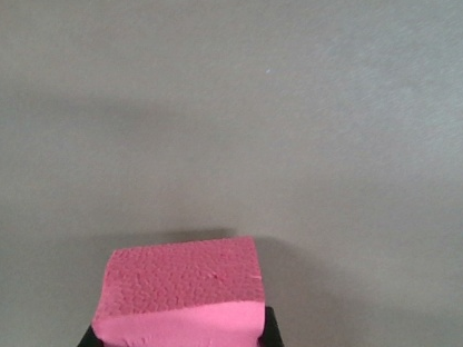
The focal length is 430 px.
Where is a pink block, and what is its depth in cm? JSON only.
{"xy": [178, 321], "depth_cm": 12.7}
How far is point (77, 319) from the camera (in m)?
0.217
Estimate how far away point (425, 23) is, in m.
0.184
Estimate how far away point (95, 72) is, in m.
0.196
